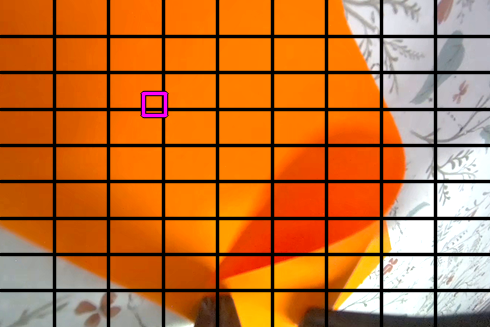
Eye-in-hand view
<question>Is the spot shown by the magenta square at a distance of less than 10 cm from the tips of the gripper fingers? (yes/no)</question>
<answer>yes</answer>
